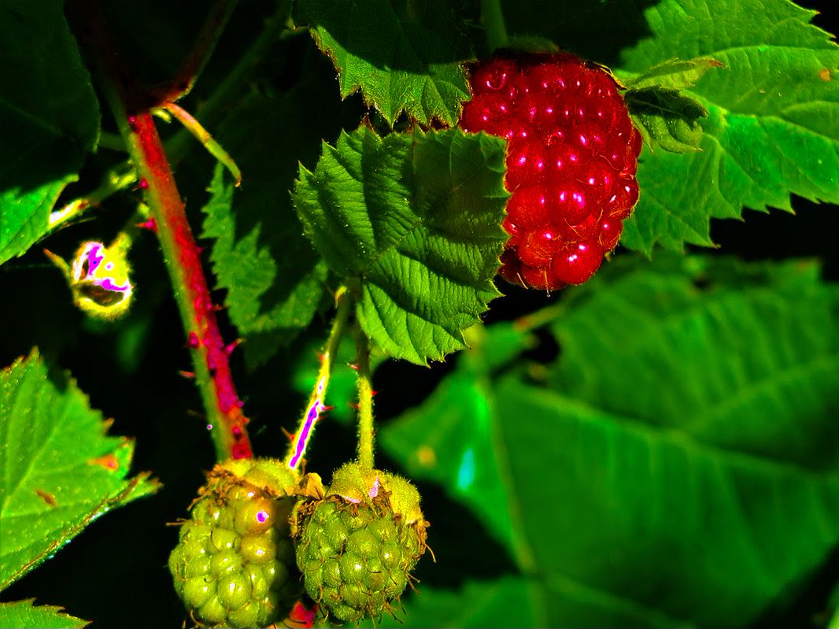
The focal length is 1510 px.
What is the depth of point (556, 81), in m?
0.14
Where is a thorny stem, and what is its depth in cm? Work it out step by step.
Location: (320, 382)
Endpoints: (292, 468), (346, 289)
Span in pixels = sqrt((346 - 292)^2 + (468 - 289)^2) = 187 px
Actual span ≈ 1.9 cm
Distance = focal length * actual span / span in pixels = 1510 * 1.9 / 187 = 15.3 cm
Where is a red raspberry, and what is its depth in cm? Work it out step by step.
Location: (557, 162)
Endpoints: (540, 53), (576, 283)
Span in pixels = sqrt((576 - 540)^2 + (283 - 53)^2) = 233 px
Actual span ≈ 2.2 cm
Distance = focal length * actual span / span in pixels = 1510 * 2.2 / 233 = 14.3 cm
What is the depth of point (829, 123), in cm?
15.8
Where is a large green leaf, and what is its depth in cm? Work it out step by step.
Location: (410, 231)
Endpoints: (372, 131), (444, 354)
Span in pixels = sqrt((444 - 372)^2 + (354 - 131)^2) = 234 px
Actual span ≈ 2.2 cm
Distance = focal length * actual span / span in pixels = 1510 * 2.2 / 234 = 14.2 cm
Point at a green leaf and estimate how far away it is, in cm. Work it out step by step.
Location: (268, 219)
Endpoints: (260, 364), (279, 98)
Span in pixels = sqrt((279 - 260)^2 + (364 - 98)^2) = 267 px
Actual span ≈ 2.8 cm
Distance = focal length * actual span / span in pixels = 1510 * 2.8 / 267 = 15.8 cm
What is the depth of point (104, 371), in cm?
18.5
